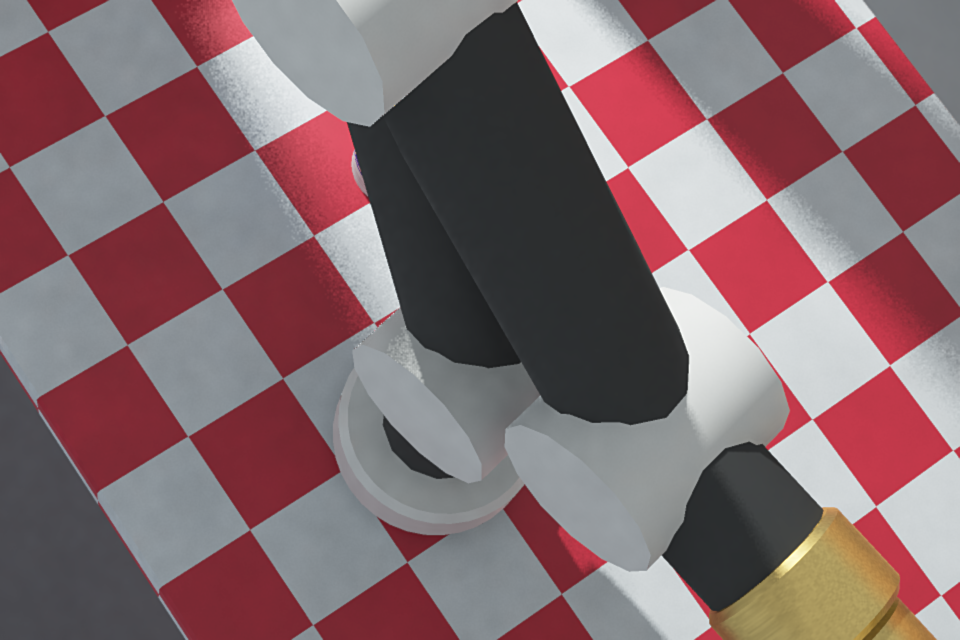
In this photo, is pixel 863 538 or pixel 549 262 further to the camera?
pixel 863 538

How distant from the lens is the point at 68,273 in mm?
910

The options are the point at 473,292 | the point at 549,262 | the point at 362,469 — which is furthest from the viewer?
the point at 362,469

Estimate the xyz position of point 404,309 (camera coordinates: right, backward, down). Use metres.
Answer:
(-0.030, -0.728, -0.004)

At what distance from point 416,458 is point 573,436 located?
0.614 feet

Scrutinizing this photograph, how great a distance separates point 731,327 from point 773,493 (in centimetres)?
6.5

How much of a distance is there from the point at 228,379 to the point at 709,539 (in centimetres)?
30.7

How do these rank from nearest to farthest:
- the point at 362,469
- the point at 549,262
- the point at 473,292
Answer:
the point at 549,262 → the point at 473,292 → the point at 362,469

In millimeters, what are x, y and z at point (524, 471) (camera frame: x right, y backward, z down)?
(18, -729, 60)

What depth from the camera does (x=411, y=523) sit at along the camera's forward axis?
0.879 meters

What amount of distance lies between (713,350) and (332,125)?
33.2 cm

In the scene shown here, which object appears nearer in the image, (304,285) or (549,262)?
(549,262)

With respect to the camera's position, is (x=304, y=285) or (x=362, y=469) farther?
(x=304, y=285)

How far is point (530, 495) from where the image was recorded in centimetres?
91.6

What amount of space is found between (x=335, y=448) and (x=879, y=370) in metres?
0.295

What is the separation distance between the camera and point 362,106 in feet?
1.914

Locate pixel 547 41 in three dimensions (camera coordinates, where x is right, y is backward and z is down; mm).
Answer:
(37, -998, -152)

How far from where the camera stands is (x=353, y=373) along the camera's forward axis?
0.886 metres

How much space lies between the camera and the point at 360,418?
0.877m

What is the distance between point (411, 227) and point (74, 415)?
293mm

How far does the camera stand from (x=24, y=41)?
94.4 centimetres

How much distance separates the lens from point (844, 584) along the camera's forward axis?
0.685m

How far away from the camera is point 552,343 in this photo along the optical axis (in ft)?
2.158
